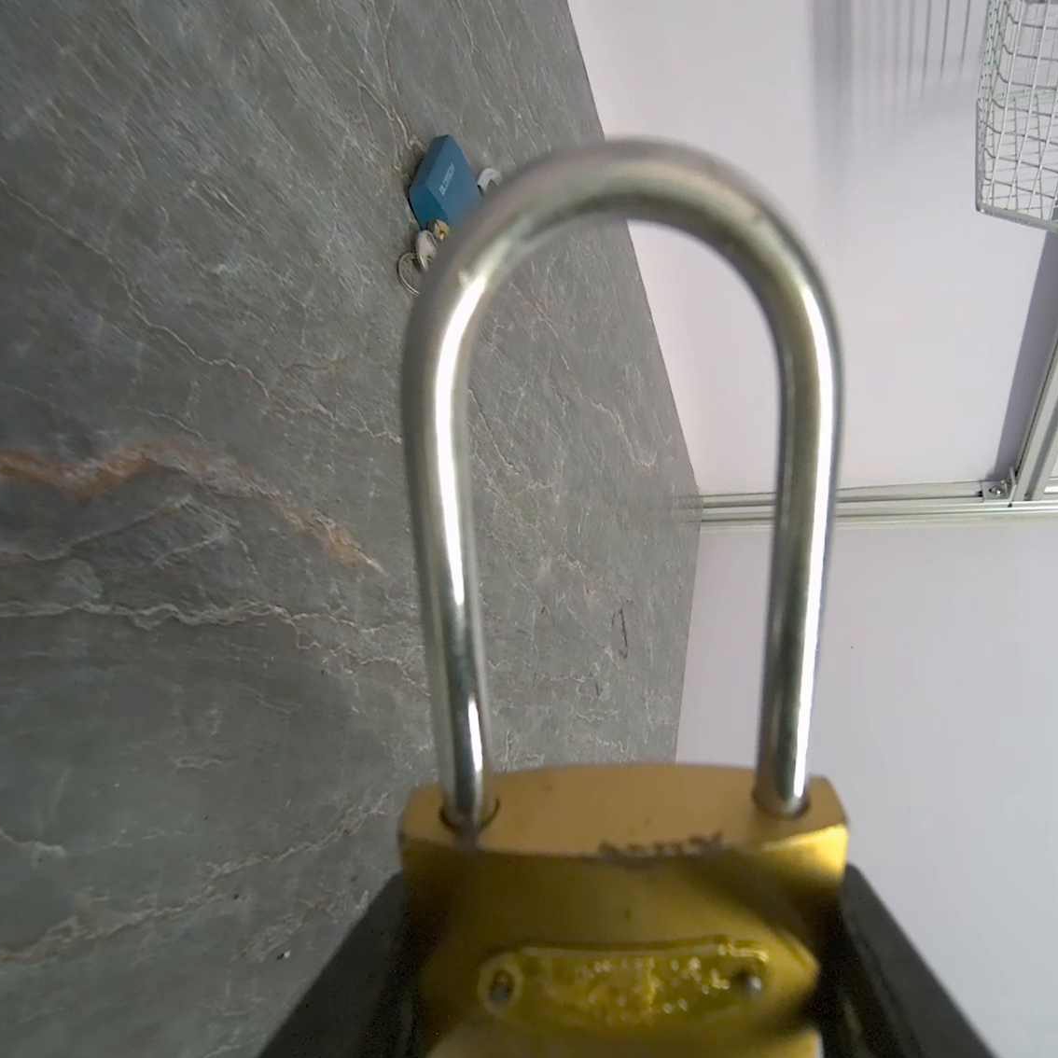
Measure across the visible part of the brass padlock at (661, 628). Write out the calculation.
True size ≈ 4.5 cm
Edges: (424, 628), (817, 628)
Size in the image = 817 - 424 = 393 px
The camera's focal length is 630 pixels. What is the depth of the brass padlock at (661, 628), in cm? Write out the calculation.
Depth = focal length * true size / size in the image = 630 * 4.5 / 393 = 7.2 cm
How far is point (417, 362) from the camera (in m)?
0.06
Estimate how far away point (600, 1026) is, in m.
0.07
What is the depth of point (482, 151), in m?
0.32
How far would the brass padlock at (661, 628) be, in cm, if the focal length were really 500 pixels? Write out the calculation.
Depth = focal length * true size / size in the image = 500 * 4.5 / 393 = 5.7 cm
